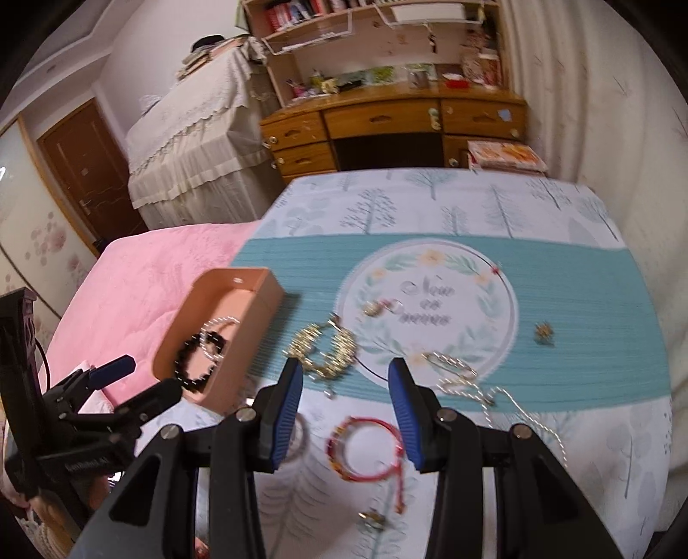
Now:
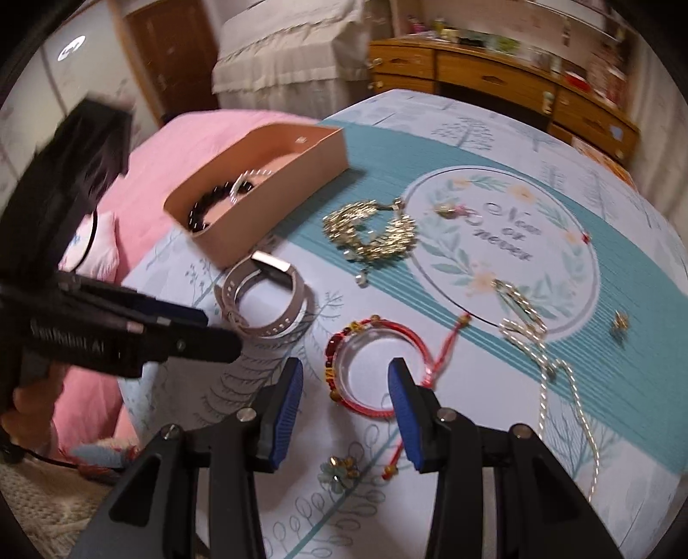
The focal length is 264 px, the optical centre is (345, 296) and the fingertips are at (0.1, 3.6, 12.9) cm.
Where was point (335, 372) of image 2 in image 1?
[338, 463]
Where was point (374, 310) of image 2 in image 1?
[347, 412]
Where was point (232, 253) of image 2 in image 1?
[228, 400]
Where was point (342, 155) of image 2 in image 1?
[277, 288]
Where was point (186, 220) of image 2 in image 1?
[175, 378]
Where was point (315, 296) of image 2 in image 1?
[303, 416]
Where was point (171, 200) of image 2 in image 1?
[156, 364]
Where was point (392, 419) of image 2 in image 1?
[388, 477]
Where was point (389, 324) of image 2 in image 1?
[361, 419]
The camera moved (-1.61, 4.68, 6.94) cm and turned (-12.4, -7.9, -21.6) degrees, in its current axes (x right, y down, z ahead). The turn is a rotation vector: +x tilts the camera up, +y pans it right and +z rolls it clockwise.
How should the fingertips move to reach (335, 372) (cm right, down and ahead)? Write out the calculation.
Match in image 1: (338, 463)
Lens distortion: too large to triangulate
Estimated depth: about 15.3 cm
Right of the camera = (x - centre x) * depth / focal length = (335 - 345) * 15.3 / 264 = -0.6 cm
Down from the camera = (y - centre y) * depth / focal length = (372 - 296) * 15.3 / 264 = 4.4 cm
From the fingertips = (right, down, depth) - fingertips = (-0.6, 4.4, 15.3) - (0.1, 3.6, 12.9) = (-0.7, 0.8, 2.4) cm
Between the fingers? no
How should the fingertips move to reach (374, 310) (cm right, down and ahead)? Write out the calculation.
Match in image 1: (347, 412)
Lens distortion: too large to triangulate
Estimated depth: about 17.5 cm
Right of the camera = (x - centre x) * depth / focal length = (374 - 345) * 17.5 / 264 = 1.9 cm
Down from the camera = (y - centre y) * depth / focal length = (310 - 296) * 17.5 / 264 = 0.9 cm
From the fingertips = (right, down, depth) - fingertips = (1.9, 0.9, 17.5) - (0.1, 3.6, 12.9) = (1.8, -2.7, 4.6) cm
Between the fingers? no
